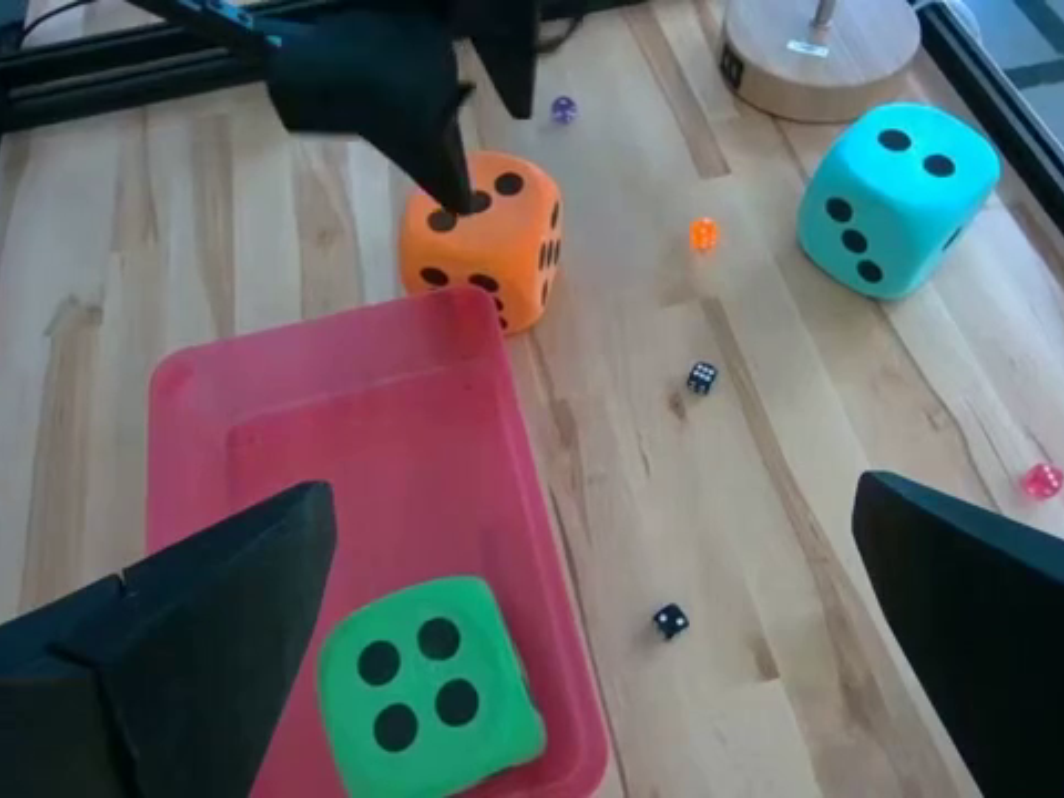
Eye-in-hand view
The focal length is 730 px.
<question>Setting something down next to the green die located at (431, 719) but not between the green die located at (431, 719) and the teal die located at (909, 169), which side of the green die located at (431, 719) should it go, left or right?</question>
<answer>left</answer>
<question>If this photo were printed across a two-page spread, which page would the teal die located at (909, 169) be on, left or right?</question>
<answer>right</answer>
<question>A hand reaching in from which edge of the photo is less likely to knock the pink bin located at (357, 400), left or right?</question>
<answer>right</answer>
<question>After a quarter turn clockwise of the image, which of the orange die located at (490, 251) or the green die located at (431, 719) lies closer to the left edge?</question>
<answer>the green die</answer>
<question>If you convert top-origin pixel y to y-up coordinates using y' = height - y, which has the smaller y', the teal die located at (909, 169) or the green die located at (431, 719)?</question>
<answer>the green die</answer>
